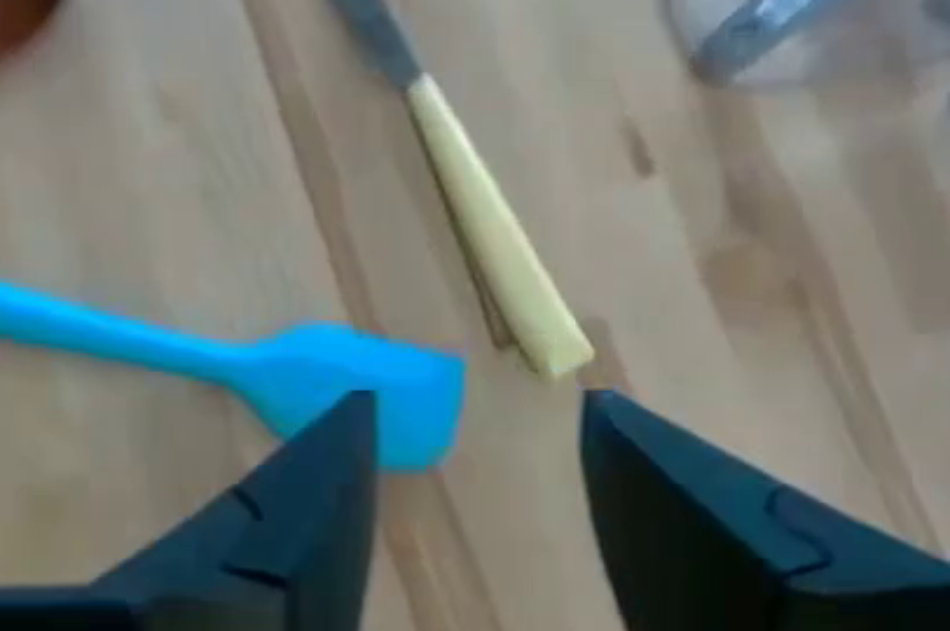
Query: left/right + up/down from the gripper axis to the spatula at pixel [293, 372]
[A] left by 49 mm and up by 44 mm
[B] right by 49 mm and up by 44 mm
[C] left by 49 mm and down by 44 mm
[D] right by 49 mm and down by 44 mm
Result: [C]
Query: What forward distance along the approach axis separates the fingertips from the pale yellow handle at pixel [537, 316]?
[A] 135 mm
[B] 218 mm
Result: [A]
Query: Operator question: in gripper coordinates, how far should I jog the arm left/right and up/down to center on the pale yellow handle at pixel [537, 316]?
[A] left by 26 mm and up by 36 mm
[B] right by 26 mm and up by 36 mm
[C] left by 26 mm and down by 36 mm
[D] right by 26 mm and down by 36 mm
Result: [D]
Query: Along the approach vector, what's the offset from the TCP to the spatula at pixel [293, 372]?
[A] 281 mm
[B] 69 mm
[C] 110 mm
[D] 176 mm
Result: [C]
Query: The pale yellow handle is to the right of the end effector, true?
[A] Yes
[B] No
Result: [A]
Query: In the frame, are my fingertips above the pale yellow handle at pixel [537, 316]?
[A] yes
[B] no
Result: [B]
